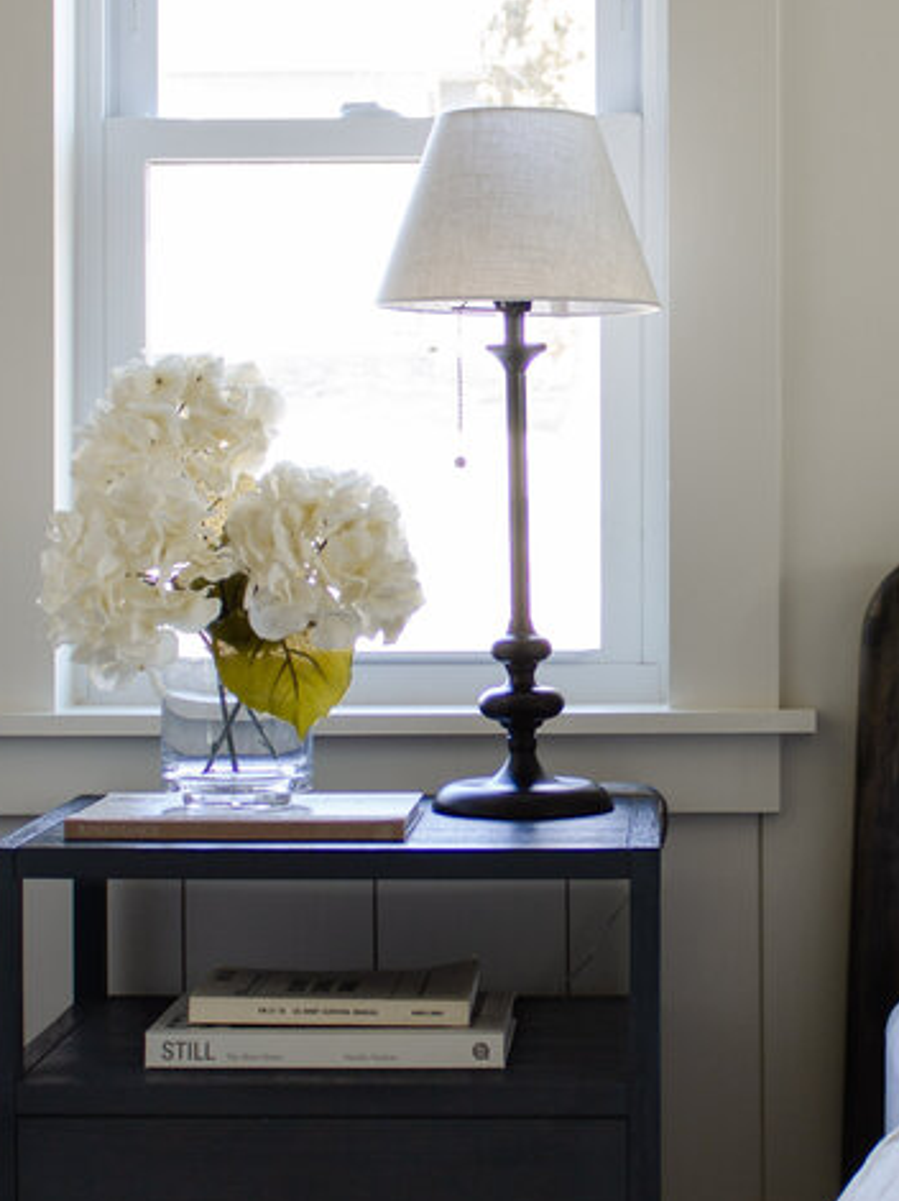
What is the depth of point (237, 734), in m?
1.976
